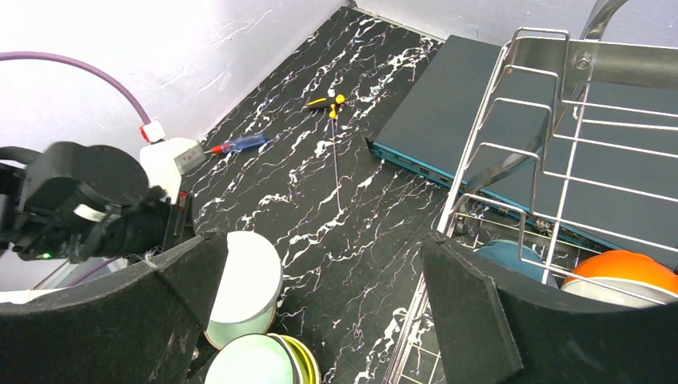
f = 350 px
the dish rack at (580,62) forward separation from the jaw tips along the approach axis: 4.6 inches
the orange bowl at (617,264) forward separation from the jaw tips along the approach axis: 3.6 inches
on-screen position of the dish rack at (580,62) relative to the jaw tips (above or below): above
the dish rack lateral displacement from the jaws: 6.3 inches right
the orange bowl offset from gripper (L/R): 12.0 inches right
